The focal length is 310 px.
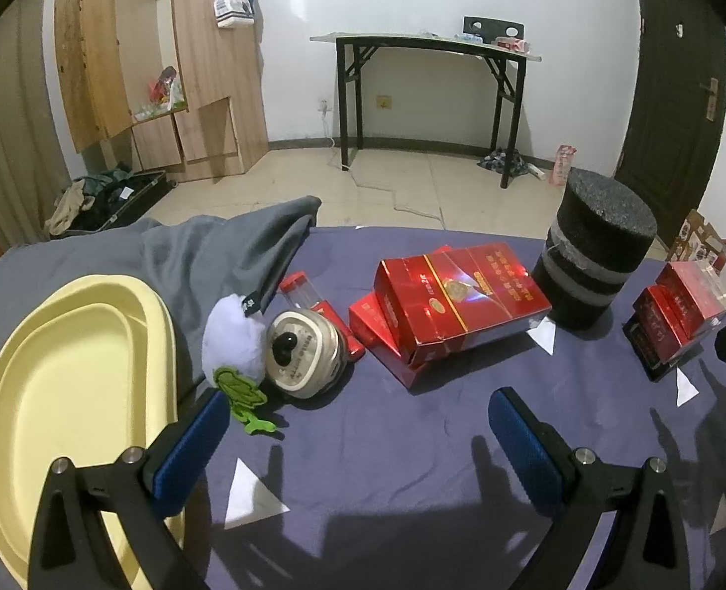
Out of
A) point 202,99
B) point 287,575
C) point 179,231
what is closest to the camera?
point 287,575

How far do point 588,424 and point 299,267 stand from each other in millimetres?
242

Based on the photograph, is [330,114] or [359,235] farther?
[330,114]

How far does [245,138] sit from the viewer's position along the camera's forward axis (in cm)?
147.1

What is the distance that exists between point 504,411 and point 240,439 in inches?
5.34

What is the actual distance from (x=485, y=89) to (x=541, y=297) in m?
2.042

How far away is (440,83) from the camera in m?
1.554

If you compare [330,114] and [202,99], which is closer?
[202,99]

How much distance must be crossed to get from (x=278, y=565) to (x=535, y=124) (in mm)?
2395

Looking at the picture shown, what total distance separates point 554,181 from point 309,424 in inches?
87.04

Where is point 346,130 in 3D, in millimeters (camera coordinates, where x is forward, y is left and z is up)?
(1472, 86, 880)

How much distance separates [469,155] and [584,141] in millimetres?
959

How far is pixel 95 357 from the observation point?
0.166 metres

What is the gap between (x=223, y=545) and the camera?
0.105 m

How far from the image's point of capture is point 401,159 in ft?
5.780

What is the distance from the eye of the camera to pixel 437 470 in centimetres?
13.8

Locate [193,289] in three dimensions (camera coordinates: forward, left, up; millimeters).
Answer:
(213, 131, 6)

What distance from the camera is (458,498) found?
126mm

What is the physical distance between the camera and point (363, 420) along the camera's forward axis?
0.158 meters

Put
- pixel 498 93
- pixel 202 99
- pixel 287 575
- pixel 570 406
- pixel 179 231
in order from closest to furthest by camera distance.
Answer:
1. pixel 287 575
2. pixel 570 406
3. pixel 179 231
4. pixel 202 99
5. pixel 498 93

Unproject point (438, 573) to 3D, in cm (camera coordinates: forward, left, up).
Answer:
(9.8, -3.7, -13.2)

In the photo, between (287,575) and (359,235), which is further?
(359,235)

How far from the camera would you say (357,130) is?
5.792ft
